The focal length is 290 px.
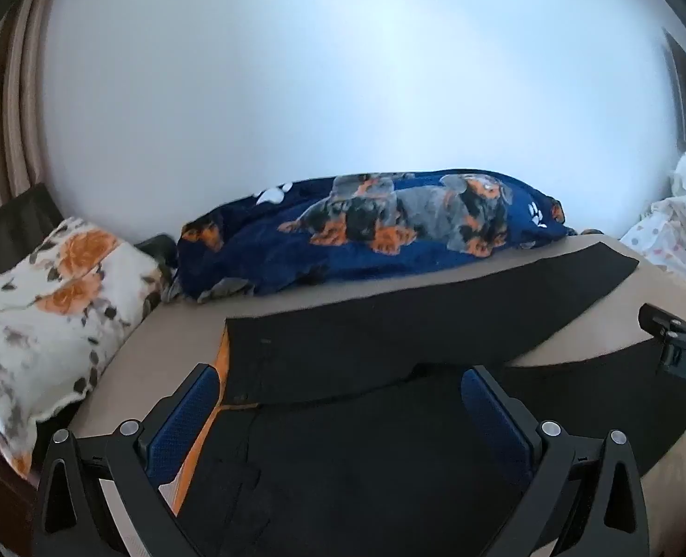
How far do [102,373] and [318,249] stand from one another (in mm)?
453

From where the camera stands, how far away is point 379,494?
0.175 metres

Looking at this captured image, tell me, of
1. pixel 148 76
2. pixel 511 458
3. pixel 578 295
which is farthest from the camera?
pixel 148 76

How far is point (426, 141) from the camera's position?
1.869ft

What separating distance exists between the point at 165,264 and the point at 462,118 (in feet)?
2.606

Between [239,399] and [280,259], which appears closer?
[239,399]

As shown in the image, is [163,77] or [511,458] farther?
[163,77]

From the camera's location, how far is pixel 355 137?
1.861 ft

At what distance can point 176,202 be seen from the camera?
0.609 metres

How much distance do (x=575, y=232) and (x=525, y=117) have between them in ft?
1.145

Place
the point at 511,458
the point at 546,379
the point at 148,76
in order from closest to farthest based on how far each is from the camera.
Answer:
the point at 511,458 → the point at 546,379 → the point at 148,76

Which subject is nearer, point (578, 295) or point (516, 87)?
point (578, 295)

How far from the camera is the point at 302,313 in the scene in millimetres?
402

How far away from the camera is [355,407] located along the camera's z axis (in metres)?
0.252

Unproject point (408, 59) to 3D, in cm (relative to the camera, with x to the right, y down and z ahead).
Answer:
(14.6, -48.2, 48.4)

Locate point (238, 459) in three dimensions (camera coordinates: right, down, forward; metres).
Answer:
(-0.094, 0.164, 0.209)

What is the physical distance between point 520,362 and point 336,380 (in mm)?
215

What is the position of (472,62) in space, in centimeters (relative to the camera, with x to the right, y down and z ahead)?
(30.4, -50.5, 47.7)

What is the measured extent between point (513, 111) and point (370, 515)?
803mm

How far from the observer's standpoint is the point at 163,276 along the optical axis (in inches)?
22.78

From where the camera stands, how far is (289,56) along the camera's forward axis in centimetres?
47.6

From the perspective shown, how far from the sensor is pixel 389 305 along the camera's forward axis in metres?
0.380

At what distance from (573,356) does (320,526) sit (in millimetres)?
334
